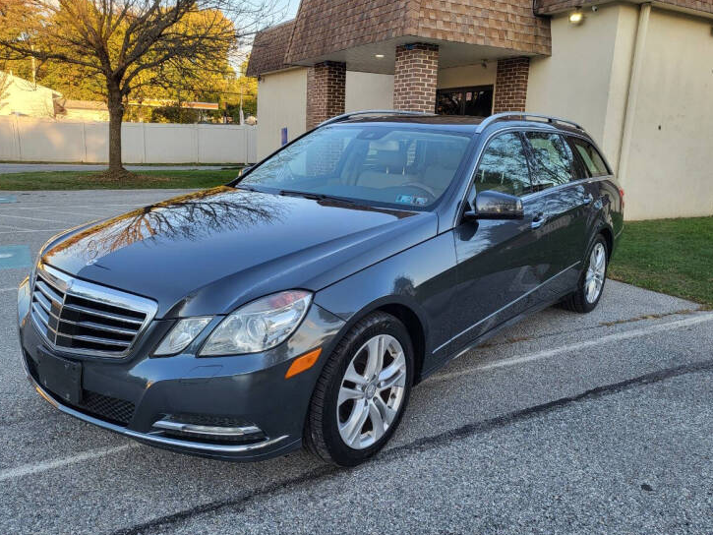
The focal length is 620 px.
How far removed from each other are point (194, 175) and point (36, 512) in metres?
20.6

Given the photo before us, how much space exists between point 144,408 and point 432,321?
60.2 inches

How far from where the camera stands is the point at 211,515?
2633mm

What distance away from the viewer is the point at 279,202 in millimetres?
3829

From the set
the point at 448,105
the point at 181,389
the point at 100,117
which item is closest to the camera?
the point at 181,389

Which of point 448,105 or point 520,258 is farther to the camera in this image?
point 448,105

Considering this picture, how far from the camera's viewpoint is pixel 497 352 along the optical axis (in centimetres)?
475

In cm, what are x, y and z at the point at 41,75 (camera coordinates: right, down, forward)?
(-2300, -1405, 4613)

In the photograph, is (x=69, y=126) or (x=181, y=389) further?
(x=69, y=126)

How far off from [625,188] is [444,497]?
10.1 metres

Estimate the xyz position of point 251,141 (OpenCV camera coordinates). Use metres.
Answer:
(-5.79, -6.96, 34.47)

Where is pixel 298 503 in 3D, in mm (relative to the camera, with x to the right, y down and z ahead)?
(-256, 1043, 2738)

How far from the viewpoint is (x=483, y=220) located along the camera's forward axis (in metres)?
3.77

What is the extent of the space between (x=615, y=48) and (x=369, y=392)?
965 centimetres

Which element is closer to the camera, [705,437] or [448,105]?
[705,437]

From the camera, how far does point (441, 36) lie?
10770 millimetres

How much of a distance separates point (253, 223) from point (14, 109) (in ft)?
149

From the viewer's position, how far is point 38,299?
309 centimetres

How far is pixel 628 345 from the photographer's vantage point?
4996 mm

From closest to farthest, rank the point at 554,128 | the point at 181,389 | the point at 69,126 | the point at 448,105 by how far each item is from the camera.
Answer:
the point at 181,389 → the point at 554,128 → the point at 448,105 → the point at 69,126

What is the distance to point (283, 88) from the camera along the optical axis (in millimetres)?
22018

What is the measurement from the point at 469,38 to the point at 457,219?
8388 mm

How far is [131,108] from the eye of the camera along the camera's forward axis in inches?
1769
